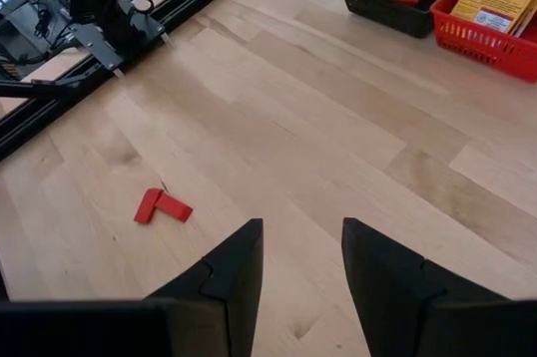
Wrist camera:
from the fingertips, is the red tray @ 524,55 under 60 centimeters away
Yep.
